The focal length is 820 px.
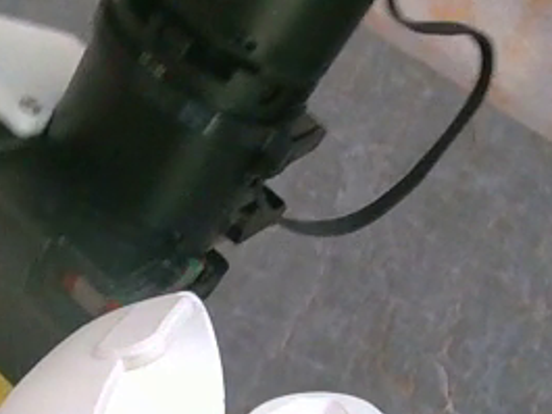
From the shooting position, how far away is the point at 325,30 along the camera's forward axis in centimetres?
19.8

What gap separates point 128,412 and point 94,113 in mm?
149

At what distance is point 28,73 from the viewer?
241 mm

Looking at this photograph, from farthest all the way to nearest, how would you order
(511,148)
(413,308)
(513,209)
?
(511,148) > (513,209) > (413,308)

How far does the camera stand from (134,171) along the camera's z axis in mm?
211

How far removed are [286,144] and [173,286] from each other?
4.9 cm

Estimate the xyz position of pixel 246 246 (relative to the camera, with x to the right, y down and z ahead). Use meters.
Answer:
(-0.018, 0.025, 0.500)

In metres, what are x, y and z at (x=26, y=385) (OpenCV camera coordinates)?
(-0.022, 0.016, 0.071)

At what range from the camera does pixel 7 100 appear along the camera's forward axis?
0.227 m

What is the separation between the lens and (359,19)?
0.206m

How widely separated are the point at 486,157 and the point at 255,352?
0.308 metres

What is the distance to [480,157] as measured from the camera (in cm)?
65.7

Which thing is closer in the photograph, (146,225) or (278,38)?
(278,38)

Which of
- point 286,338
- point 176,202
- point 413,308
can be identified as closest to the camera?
point 176,202

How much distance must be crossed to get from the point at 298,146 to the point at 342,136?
40.8cm

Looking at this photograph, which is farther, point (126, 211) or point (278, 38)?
point (126, 211)

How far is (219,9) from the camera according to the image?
0.629 feet

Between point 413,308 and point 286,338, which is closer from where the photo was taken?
point 286,338

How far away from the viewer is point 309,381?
0.432 metres

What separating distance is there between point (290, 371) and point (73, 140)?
9.79 inches

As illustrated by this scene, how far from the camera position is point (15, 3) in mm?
642

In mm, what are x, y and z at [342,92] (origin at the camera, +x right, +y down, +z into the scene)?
(54, -90, 675)

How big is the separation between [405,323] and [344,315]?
0.039 metres
